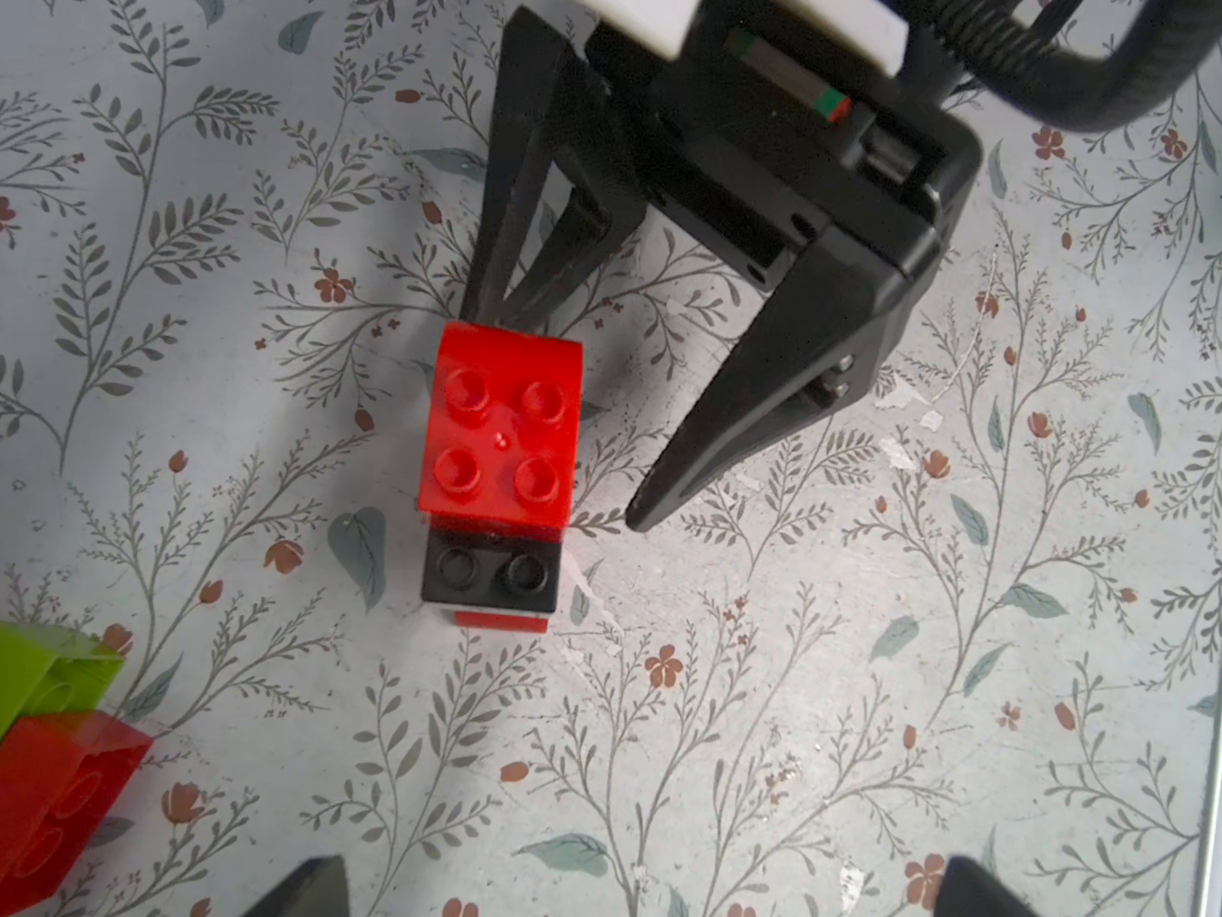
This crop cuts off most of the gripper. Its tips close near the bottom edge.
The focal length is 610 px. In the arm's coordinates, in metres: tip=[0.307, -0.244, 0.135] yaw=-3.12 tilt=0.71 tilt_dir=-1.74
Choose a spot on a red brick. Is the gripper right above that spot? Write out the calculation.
Red brick: at (500, 424)
Going straight down, the gripper lands at: (577, 780)
Error right in the picture ≈ -0.024 m
Error up in the picture ≈ 0.082 m
Picture right, in the arm's axes = (cos(yaw), sin(yaw)) = (cos(-3.12), sin(-3.12)) = (-1.000, -0.022)
Picture up, in the arm's axes = (-sin(yaw), cos(yaw)) = (0.022, -1.000)
Move = error right × picture right + error up × picture up = -0.024 × (-1.000, -0.022) + 0.082 × (0.022, -1.000) = (0.026, -0.081) m
New position = tip + move = (0.307, -0.244) + (0.026, -0.081) = (0.333, -0.325) m
Length of the move = √(0.026² + (-0.081)²) = 0.085 m
Lined up (within 0.02 m)? 0.085 ≥ 0.02, so no
